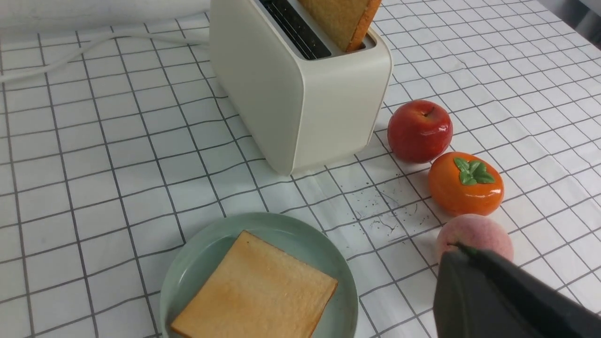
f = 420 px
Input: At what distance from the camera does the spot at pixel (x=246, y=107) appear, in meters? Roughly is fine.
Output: Maybe 0.51 m.
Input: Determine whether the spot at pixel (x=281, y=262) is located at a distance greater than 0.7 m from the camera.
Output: No
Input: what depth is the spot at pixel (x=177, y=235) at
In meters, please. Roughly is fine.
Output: Somewhere near 0.44 m.
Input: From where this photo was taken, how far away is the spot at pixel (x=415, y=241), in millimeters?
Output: About 489 mm.
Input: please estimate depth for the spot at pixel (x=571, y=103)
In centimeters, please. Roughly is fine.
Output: Depth: 71 cm.
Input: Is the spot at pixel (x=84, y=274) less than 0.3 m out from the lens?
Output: No
